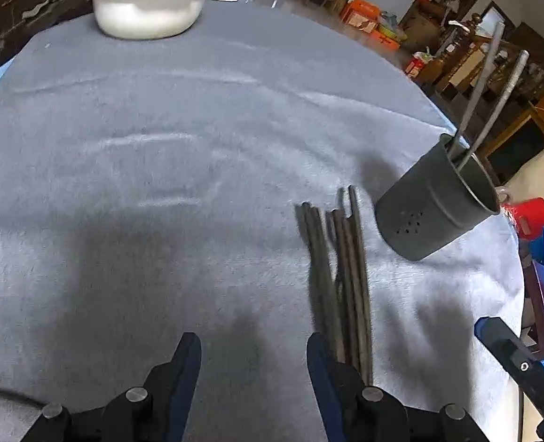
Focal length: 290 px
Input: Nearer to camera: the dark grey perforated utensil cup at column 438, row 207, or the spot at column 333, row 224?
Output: the dark grey perforated utensil cup at column 438, row 207
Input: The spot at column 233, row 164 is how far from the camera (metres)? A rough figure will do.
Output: approx. 0.23m
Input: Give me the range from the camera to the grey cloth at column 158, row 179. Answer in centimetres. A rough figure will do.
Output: approx. 20cm
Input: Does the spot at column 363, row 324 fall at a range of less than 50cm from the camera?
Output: yes
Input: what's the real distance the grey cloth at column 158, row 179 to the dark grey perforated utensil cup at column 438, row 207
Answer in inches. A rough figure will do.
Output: approx. 8in
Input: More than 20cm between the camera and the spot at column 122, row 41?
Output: yes
